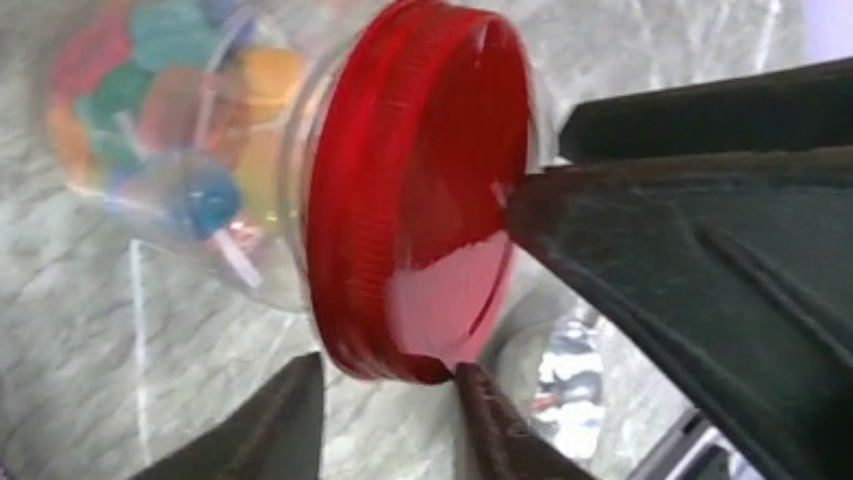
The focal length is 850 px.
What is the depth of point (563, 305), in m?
0.417
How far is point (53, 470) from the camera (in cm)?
26.0
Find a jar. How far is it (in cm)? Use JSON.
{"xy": [320, 140], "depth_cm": 12.1}
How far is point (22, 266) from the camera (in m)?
0.239
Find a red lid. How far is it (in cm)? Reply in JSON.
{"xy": [419, 159], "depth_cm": 12.3}
